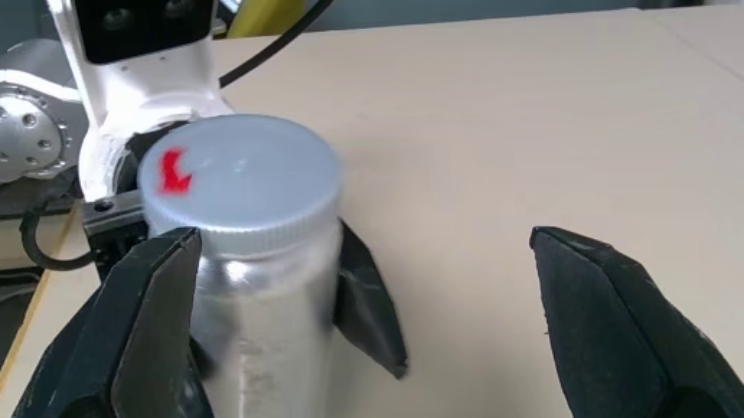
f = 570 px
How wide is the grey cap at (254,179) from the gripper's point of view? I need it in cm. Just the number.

5.2

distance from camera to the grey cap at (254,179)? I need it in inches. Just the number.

5.8

